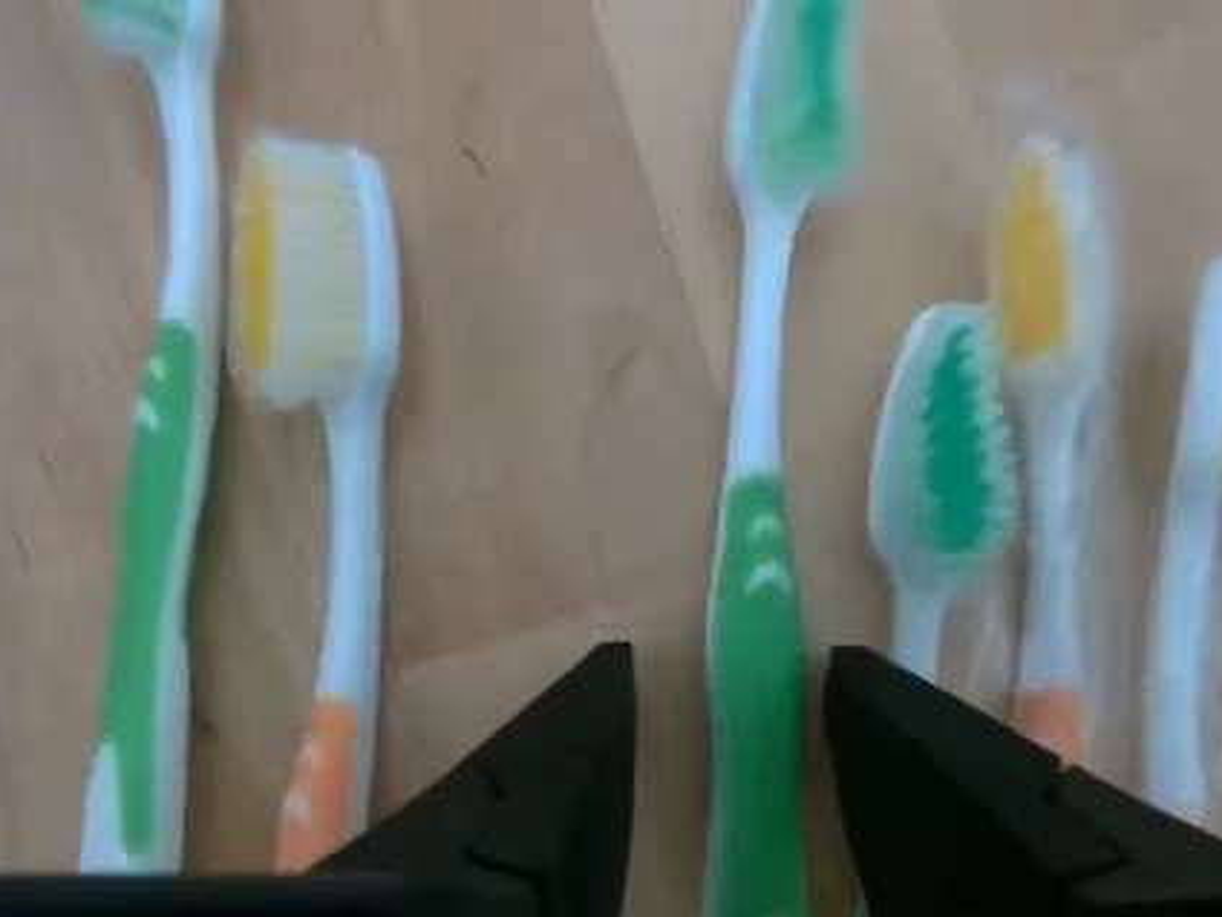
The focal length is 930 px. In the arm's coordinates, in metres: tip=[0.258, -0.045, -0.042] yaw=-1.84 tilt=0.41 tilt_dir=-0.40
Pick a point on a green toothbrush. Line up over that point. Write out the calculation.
Green toothbrush: at (756, 549)
Where the gripper would land: (724, 681)
Offset right in the picture ≈ 0.003 m
Offset up in the picture ≈ 0.015 m
Picture right, in the arm's axes = (cos(yaw), sin(yaw)) = (cos(-1.84), sin(-1.84)) = (-0.266, -0.964)
Picture up, in the arm's axes = (-sin(yaw), cos(yaw)) = (0.964, -0.266)
Move = offset right · picture right + offset up · picture up = 0.003 · (-0.266, -0.964) + 0.015 · (0.964, -0.266) = (0.014, -0.007) m
Goal = tip + move = (0.258, -0.045) + (0.014, -0.007) = (0.272, -0.052) m
Length of the move = √(0.014² + (-0.007)²) = 0.016 m
Lined up before moving (within 0.02 m)? 0.016 < 0.02, so yes
